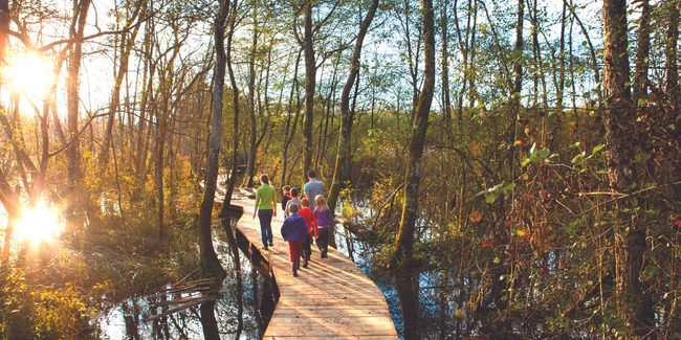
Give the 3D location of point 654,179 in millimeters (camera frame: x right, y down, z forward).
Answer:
(2893, 87, 3438)

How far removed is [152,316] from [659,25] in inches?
315

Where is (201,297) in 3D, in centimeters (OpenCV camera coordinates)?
(-270, 249, 727)

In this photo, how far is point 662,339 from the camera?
10.3 feet

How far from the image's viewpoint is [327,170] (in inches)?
772

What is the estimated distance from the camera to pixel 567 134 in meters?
12.7

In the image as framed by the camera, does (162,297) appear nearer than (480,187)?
Yes

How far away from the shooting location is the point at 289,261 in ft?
25.7

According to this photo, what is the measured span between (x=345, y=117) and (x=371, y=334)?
872 centimetres

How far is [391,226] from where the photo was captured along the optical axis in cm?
1110

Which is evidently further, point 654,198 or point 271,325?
point 271,325

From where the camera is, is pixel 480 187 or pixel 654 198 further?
pixel 480 187

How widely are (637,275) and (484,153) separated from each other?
541cm

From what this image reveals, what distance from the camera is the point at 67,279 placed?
717 cm

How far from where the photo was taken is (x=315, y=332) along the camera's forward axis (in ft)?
15.4

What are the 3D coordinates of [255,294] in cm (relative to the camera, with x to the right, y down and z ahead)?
(-185, 271, 809)

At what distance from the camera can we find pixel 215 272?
809 centimetres

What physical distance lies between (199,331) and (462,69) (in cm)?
846

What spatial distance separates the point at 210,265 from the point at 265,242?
4.29ft

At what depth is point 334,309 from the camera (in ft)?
17.8

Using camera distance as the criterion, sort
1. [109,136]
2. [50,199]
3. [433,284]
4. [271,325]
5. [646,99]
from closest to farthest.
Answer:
[646,99], [271,325], [433,284], [50,199], [109,136]

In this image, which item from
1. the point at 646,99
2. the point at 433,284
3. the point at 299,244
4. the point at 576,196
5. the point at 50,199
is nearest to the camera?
the point at 646,99

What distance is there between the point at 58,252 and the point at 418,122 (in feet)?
25.6
